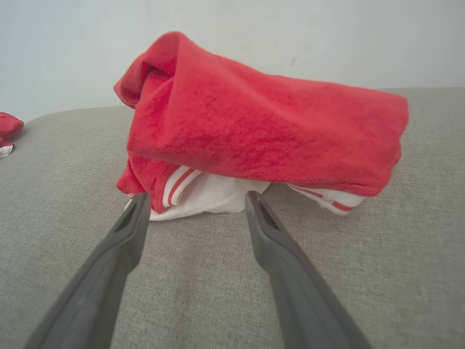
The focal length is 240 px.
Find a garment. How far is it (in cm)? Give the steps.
Pixel: (265, 126)
Edge pixels: (131, 127), (407, 120)
Size in pixels = √((407 - 131)² + (127 - 120)²) = 276 px
Real size ≈ 12.9 cm
Depth = focal length · real size / size in pixels = 240 · 12.9 / 276 = 11.2 cm
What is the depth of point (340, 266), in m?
0.125
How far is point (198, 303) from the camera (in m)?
0.131
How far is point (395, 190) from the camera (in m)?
0.149
